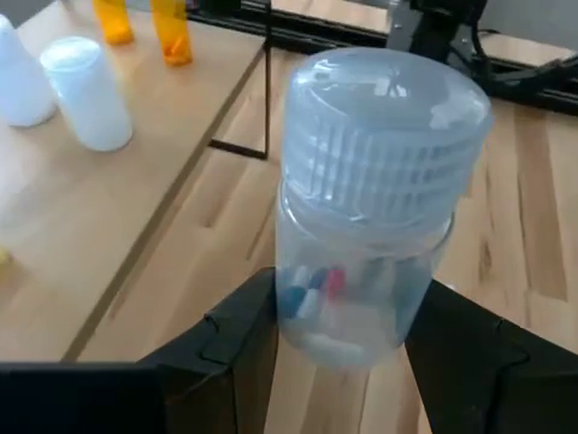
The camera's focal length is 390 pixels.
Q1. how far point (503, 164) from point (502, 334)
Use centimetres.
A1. About 46.8 cm apart.

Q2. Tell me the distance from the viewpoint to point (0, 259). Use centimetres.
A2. About 20.4 cm from the camera.

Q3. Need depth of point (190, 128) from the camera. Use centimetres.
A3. About 27.4 cm from the camera.

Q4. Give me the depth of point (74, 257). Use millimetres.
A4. 214 mm or so.

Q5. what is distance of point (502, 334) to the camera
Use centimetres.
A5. Around 6.6 cm.

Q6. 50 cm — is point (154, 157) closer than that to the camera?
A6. yes

